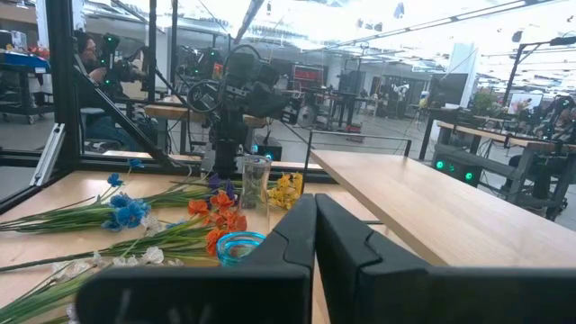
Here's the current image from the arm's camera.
### How much do the fingers need to go left or right to get in line with the vase at x=256, y=165? (Unit: cm) Format: JSON Use signs: + is right.
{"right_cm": -6.3}

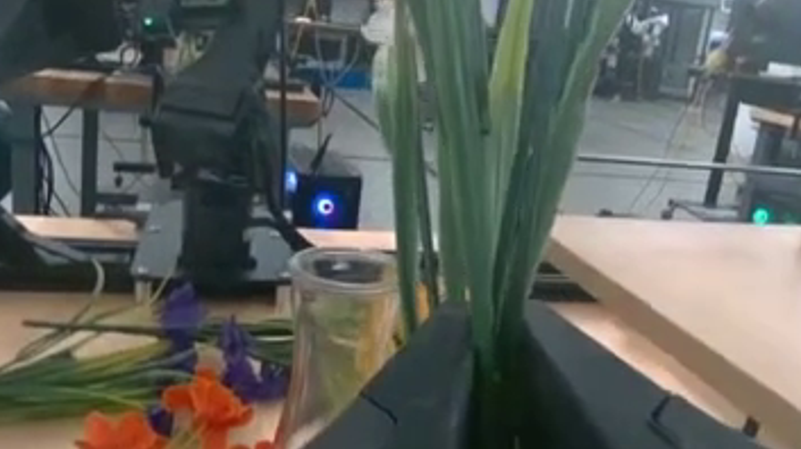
### How much do the fingers need to go left or right to get in line with the vase? (Unit: cm) Format: JSON Positive means right.
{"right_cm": -4.6}

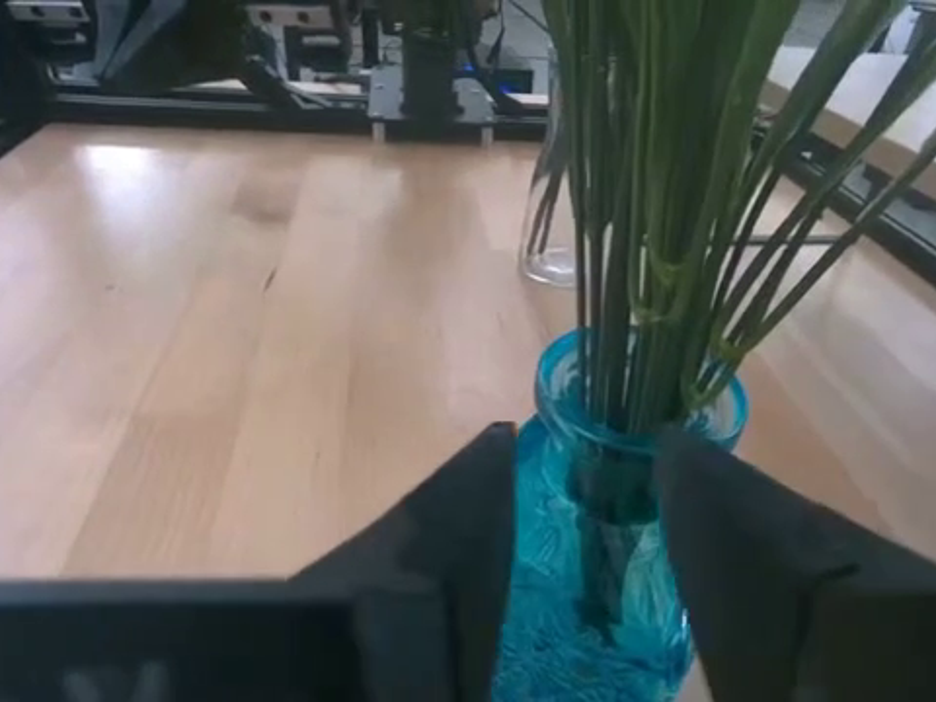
### How much do the fingers need to go left or right to get in line with the blue vase? (Unit: cm) Format: JSON Count right as positive.
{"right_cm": 0.3}

